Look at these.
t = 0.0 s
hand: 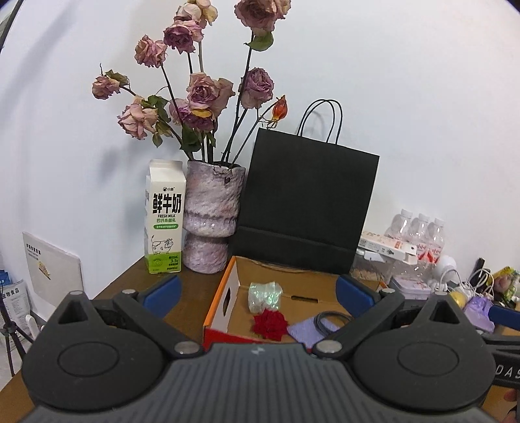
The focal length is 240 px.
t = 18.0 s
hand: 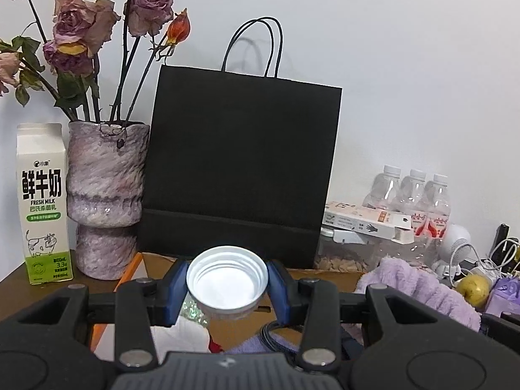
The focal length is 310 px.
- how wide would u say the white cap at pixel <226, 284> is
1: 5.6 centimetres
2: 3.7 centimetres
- 2
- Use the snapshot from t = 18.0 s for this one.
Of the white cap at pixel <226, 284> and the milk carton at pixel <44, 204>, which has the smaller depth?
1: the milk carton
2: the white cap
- 2
